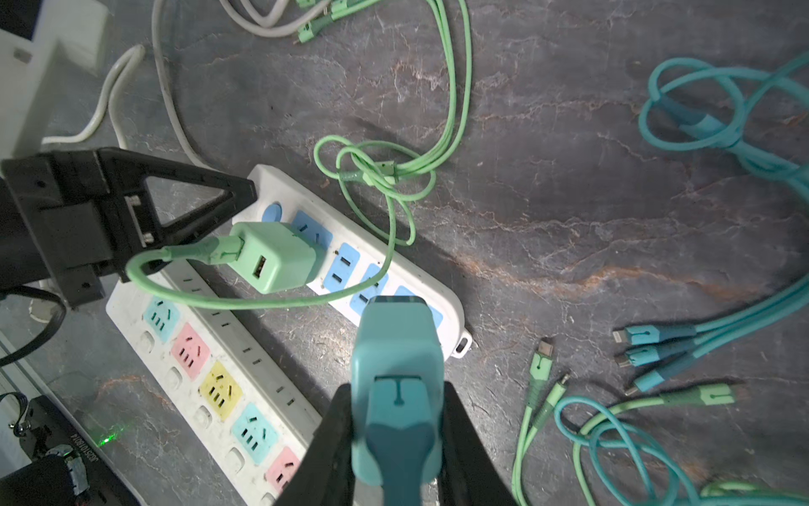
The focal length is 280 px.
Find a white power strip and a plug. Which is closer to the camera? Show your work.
White power strip: pixel (251, 417), depth ≈ 21.8 cm
Plug: pixel (279, 262), depth ≈ 16.1 cm
Depths: 16.1 < 21.8
Closer: plug
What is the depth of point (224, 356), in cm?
22.5
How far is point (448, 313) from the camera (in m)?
0.174
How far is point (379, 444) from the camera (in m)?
0.067
